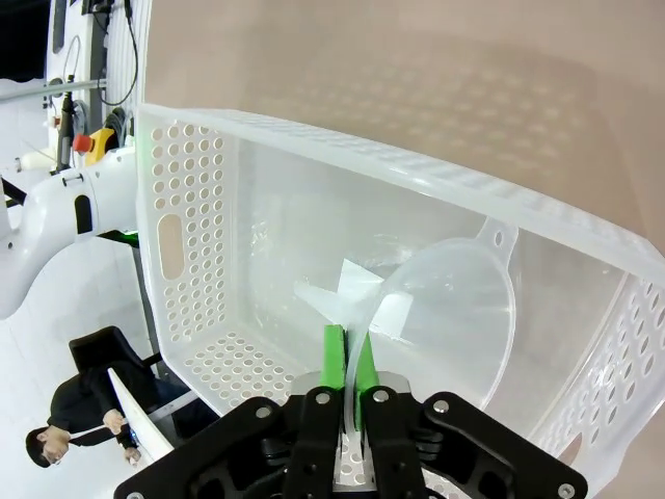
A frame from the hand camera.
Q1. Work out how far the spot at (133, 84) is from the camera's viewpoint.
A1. 604 mm from the camera.

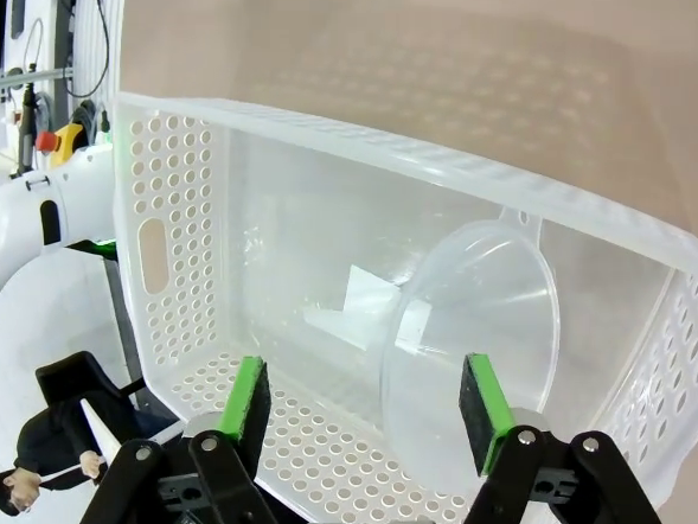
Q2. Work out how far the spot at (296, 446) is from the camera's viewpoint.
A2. 259 mm from the camera.

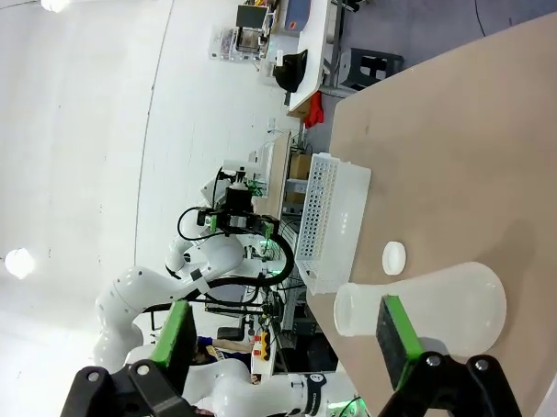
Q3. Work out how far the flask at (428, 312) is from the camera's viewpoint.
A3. 266 mm from the camera.

